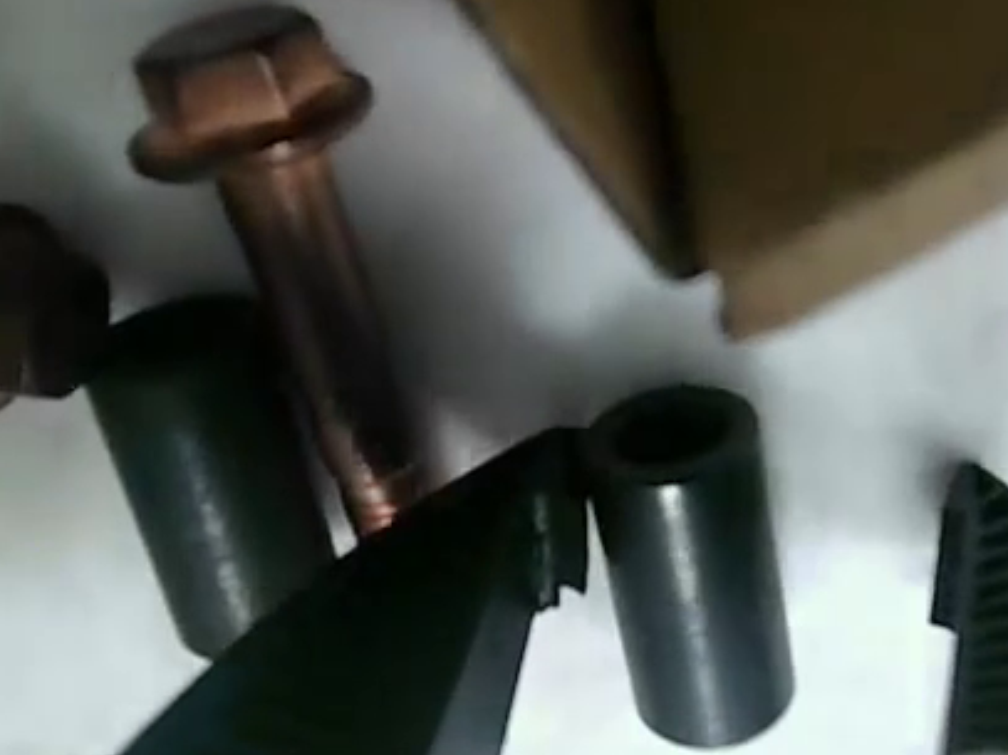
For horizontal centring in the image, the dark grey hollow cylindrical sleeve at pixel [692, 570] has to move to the left.
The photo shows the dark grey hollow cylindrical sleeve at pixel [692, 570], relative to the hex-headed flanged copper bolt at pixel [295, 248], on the right.
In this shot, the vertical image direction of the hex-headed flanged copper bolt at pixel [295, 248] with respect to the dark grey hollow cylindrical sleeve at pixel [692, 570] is up.
